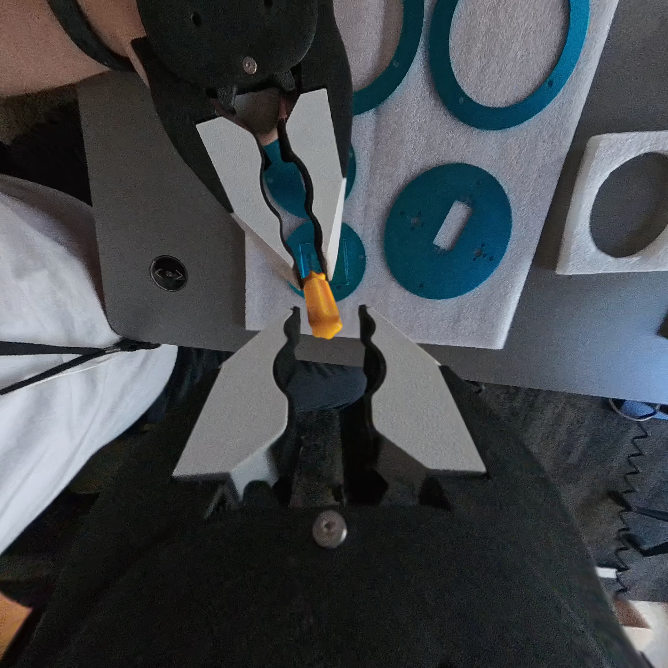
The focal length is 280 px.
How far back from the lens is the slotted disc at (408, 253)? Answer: 0.269 meters
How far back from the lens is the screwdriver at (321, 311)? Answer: 0.142 meters
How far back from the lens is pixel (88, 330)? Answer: 0.271 meters
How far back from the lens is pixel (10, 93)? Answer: 0.224 meters
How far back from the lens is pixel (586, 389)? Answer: 0.335 meters
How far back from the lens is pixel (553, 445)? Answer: 1.256 meters
